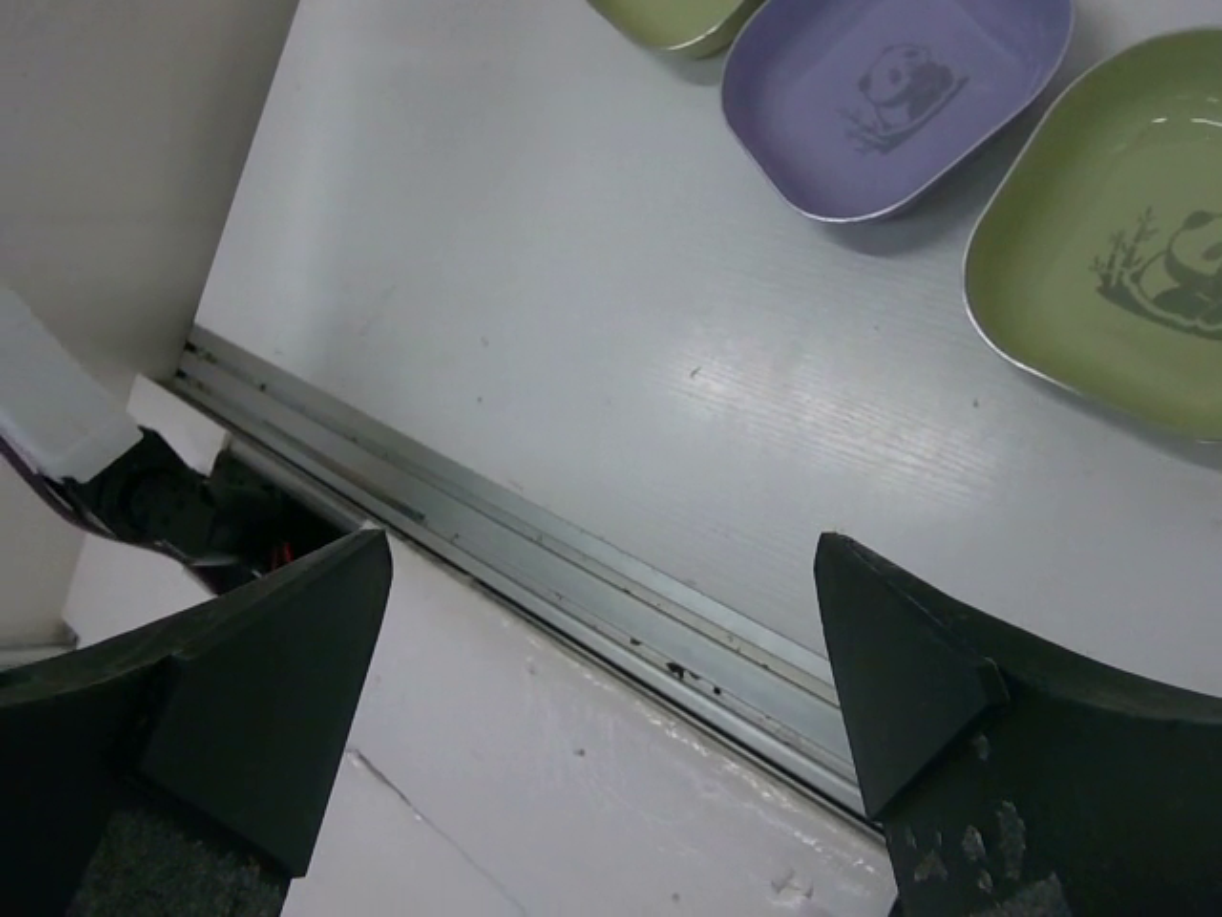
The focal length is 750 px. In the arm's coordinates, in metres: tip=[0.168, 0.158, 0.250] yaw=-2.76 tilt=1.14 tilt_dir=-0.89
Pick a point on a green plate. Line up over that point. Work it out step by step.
Green plate: pixel (1093, 268)
Spot straight below the gripper: (902, 573)
Offset right in the picture ≈ 0.087 m
Offset up in the picture ≈ 0.127 m
Picture right, in the arm's axes = (cos(yaw), sin(yaw)) = (cos(-2.76), sin(-2.76)) = (-0.928, -0.372)
Picture up, in the arm's axes = (-sin(yaw), cos(yaw)) = (0.372, -0.928)
Move = offset right * picture right + offset up * picture up = 0.087 * (-0.928, -0.372) + 0.127 * (0.372, -0.928) = (-0.033, -0.150) m
New position = tip + move = (0.168, 0.158) + (-0.033, -0.150) = (0.135, 0.008) m
Distance to move = sqrt((-0.033)^2 + (-0.150)^2) = 0.154 m
Already lined up (within 0.02 m)? 0.154 >= 0.02, so no
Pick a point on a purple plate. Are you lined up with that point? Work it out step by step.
Purple plate: pixel (854, 100)
Spot straight below the gripper: (902, 573)
Offset right in the picture ≈ -0.007 m
Offset up in the picture ≈ 0.241 m
Picture right, in the arm's axes = (cos(yaw), sin(yaw)) = (cos(-2.76), sin(-2.76)) = (-0.928, -0.372)
Picture up, in the arm's axes = (-sin(yaw), cos(yaw)) = (0.372, -0.928)
Move = offset right * picture right + offset up * picture up = -0.007 * (-0.928, -0.372) + 0.241 * (0.372, -0.928) = (0.096, -0.221) m
New position = tip + move = (0.168, 0.158) + (0.096, -0.221) = (0.264, -0.063) m
Distance to move = sqrt(0.096^2 + (-0.221)^2) = 0.241 m
Lined up (within 0.02 m)? 0.241 >= 0.02, so no
